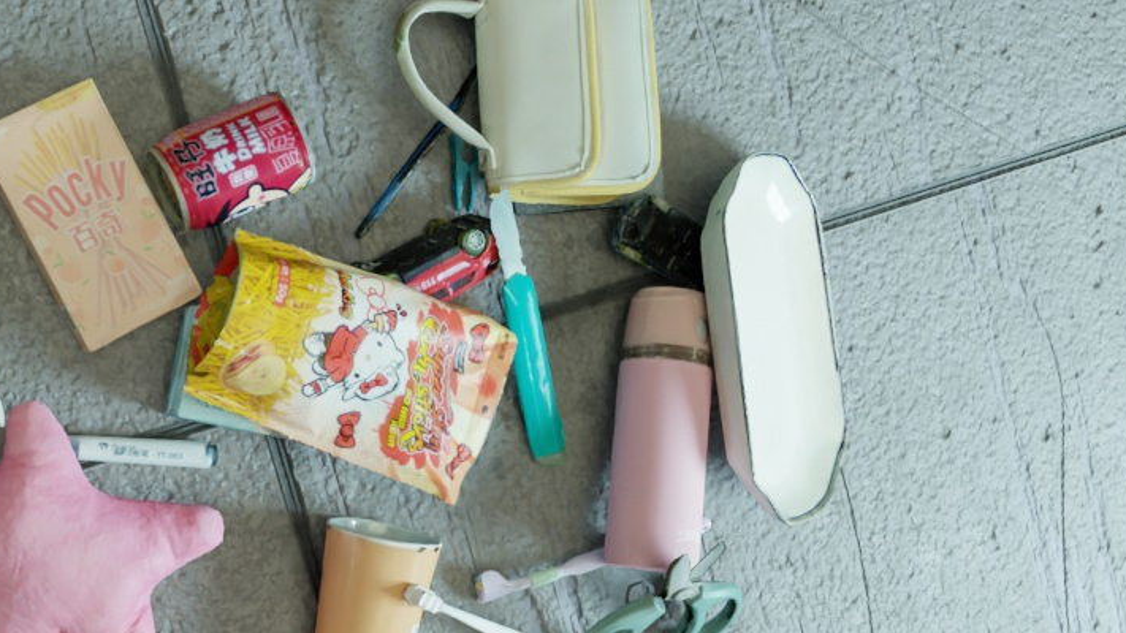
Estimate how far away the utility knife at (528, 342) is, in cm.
100.4
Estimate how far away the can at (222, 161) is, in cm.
93.9
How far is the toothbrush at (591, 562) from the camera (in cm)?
104.2
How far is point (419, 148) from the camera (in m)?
1.00
